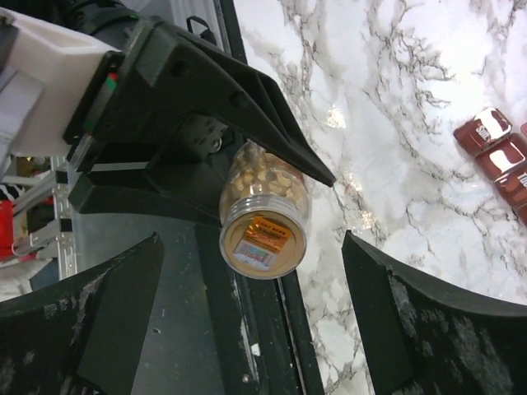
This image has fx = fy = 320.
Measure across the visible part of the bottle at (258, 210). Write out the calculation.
Real span ≈ 4.7 cm
Opposite edges: (220, 206), (310, 217)
Span in the image = √((310 − 220)² + (217 − 206)²) = 91 px
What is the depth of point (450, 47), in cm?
32.4
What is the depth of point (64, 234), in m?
0.748
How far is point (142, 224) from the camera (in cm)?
58.4
